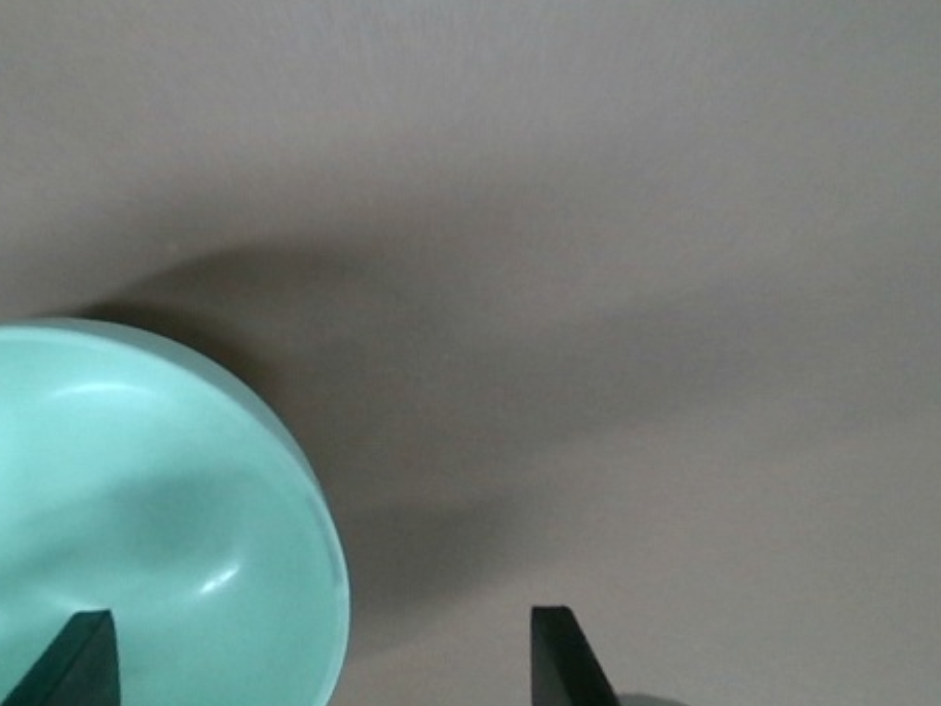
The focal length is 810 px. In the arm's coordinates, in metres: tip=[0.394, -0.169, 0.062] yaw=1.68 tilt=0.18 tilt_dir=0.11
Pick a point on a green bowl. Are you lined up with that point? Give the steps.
Green bowl: at (19, 526)
Going straight down, the gripper lands at: (329, 566)
Offset right in the picture ≈ -0.089 m
Offset up in the picture ≈ -0.009 m (measured parallel to the ground, though from here the point appears above the landing spot)
Picture right, in the arm's axes = (cos(yaw), sin(yaw)) = (cos(1.68), sin(1.68)) = (-0.109, 0.994)
Picture up, in the arm's axes = (-sin(yaw), cos(yaw)) = (-0.994, -0.109)
Move = offset right × picture right + offset up × picture up = -0.089 × (-0.109, 0.994) + (-0.009) × (-0.994, -0.109) = (0.019, -0.087) m
Goal = tip + move = (0.394, -0.169) + (0.019, -0.087) = (0.413, -0.256) m
Distance to move = √(0.019² + (-0.087)²) = 0.089 m
Lined up (within 0.02 m)? 0.089 ≥ 0.02, so no
